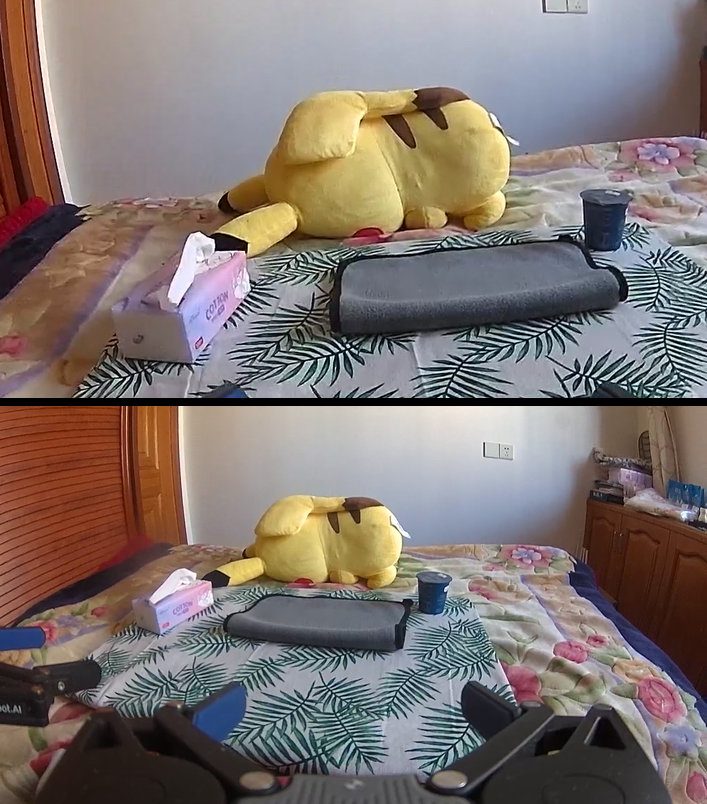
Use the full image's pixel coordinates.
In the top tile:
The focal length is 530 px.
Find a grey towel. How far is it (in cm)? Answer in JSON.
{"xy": [475, 283], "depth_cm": 54.1}
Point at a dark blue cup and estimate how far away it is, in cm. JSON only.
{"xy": [604, 218], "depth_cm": 62.8}
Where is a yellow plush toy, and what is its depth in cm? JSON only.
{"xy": [382, 168], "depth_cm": 77.7}
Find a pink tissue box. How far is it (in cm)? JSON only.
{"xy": [184, 307], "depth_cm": 43.9}
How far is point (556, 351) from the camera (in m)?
0.44
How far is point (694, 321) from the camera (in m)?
0.47
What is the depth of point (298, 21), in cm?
158.9
